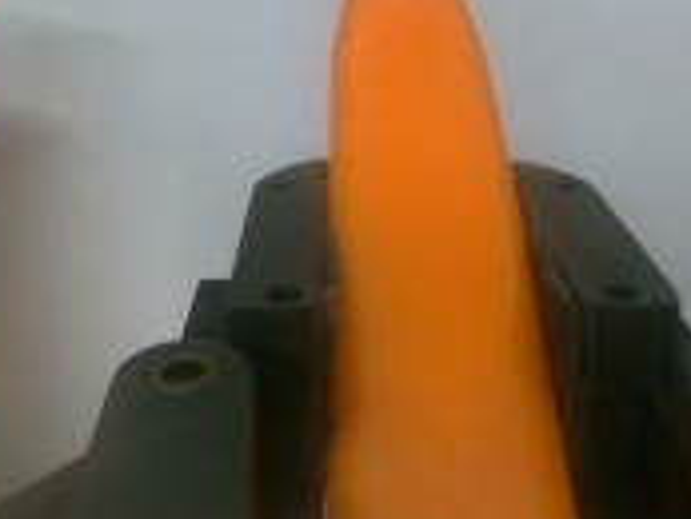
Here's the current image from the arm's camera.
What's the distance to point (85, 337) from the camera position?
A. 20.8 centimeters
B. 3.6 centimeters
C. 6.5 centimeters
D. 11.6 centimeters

A

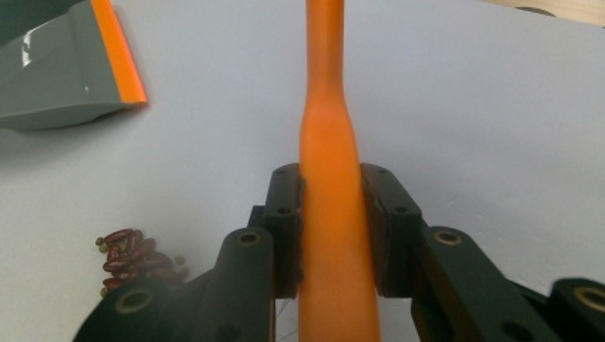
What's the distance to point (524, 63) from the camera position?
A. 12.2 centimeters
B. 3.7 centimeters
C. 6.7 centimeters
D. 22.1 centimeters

D

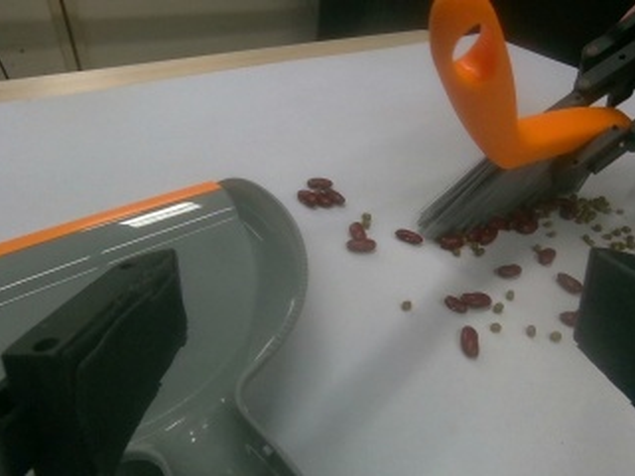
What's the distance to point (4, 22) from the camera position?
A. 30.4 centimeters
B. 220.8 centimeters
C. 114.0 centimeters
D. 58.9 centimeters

C

